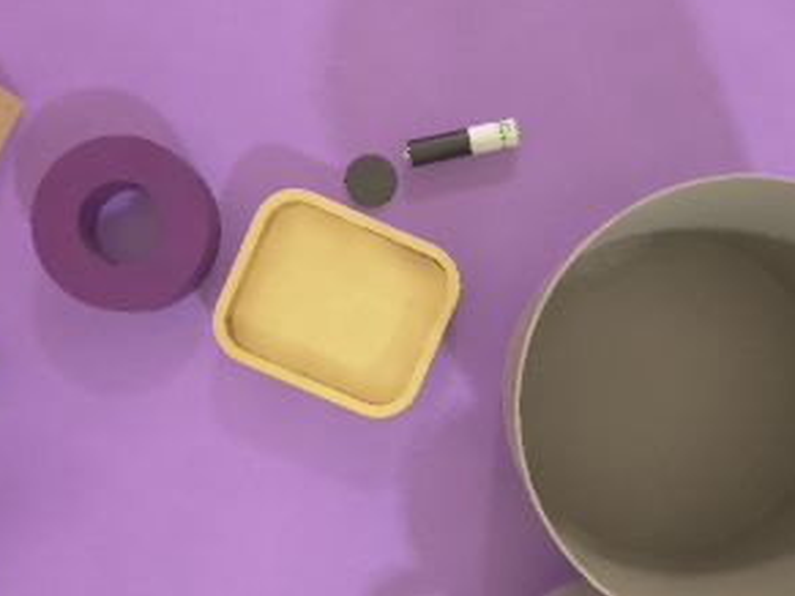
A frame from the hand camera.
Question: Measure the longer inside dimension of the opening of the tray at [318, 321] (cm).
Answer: 7.5

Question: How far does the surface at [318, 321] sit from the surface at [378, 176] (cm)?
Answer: 6.3

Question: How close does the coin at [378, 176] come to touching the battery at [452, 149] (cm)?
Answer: 0.6

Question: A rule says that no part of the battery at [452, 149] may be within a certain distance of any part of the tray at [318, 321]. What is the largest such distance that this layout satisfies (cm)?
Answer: 2.6

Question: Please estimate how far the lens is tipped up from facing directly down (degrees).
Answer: 4

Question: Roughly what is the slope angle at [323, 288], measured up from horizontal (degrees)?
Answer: 0

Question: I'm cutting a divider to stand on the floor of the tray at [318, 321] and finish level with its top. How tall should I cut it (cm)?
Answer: 1.3

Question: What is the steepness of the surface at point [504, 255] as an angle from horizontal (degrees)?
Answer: 0

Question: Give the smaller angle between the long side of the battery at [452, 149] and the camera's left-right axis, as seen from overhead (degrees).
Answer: 12

